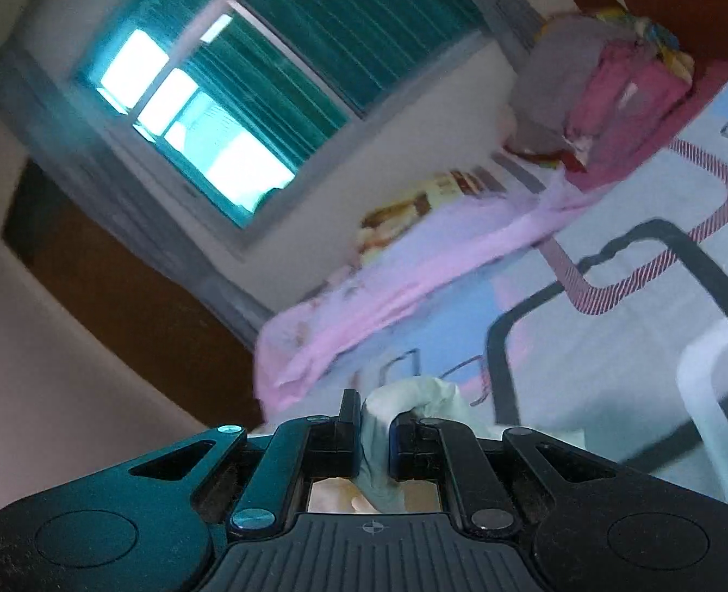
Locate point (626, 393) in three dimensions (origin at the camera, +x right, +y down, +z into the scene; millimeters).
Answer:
(213, 78, 274)

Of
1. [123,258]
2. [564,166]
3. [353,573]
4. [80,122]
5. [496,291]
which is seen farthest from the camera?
[123,258]

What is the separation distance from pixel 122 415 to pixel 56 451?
561 mm

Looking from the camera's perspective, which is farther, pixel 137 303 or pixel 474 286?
pixel 137 303

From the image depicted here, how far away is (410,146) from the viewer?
1.658m

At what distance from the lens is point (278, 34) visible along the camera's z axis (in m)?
1.490

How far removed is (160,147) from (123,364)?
1469mm

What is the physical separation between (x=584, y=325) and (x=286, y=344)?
0.943m

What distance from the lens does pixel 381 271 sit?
2.730 ft

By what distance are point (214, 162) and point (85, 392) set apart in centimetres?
165.9

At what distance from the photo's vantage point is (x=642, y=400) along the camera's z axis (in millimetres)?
257

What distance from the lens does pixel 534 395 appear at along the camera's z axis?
35.0cm

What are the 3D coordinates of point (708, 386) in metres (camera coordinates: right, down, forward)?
(0.255, 0.065, 0.215)

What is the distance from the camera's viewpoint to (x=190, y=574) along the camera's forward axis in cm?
4.1

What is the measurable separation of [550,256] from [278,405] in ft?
1.865

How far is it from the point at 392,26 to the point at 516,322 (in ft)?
5.121

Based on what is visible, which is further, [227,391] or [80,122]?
[227,391]

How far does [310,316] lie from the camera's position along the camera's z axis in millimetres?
1203

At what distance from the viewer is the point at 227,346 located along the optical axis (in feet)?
7.075

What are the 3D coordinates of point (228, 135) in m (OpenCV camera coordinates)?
(-0.646, -0.763, 1.746)

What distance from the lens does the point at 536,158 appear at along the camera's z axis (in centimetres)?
126.6

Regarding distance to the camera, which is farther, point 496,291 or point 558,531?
point 496,291

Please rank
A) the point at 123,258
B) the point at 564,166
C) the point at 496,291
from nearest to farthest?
the point at 496,291 → the point at 564,166 → the point at 123,258
